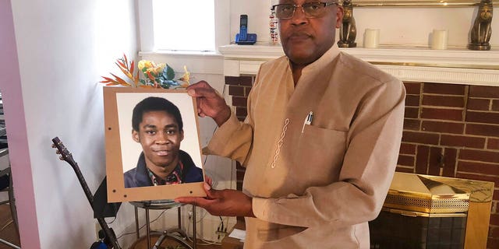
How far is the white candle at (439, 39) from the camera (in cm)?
192.1
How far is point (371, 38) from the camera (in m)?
2.02
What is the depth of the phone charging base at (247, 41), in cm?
226.4
